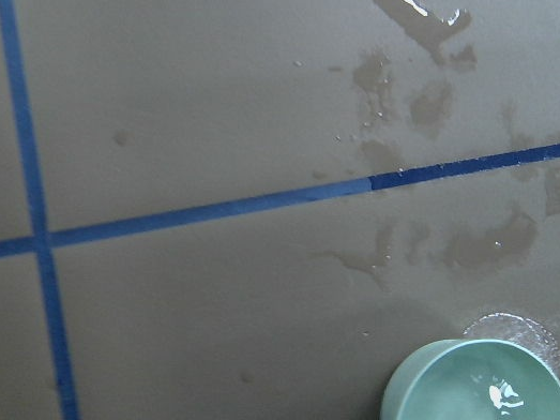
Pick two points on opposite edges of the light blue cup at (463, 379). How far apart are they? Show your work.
True size ≈ 10.5 cm
Endpoints: (391, 379), (558, 379)
Size in pixels = 558 − 391 = 167 px
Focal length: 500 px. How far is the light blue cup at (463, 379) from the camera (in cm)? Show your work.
Distance = focal length × true size ÷ size in pixels = 500 × 10.5 ÷ 167 = 31.4 cm
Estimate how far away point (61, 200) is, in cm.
29.8
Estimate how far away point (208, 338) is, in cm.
30.7
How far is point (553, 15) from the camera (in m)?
0.37
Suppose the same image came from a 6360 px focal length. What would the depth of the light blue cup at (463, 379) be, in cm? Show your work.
Distance = focal length × true size ÷ size in pixels = 6360 × 10.5 ÷ 167 = 399.9 cm
